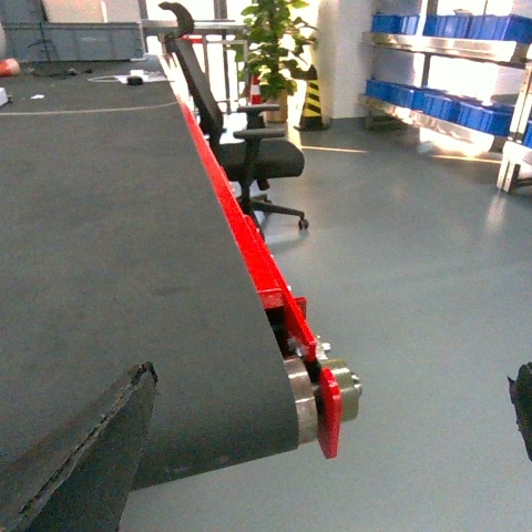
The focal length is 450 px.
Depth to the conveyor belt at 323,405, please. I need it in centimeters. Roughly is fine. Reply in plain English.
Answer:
About 42 centimeters.
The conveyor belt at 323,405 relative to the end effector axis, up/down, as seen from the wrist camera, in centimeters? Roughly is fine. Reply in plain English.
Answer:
25 centimeters down in the wrist view.
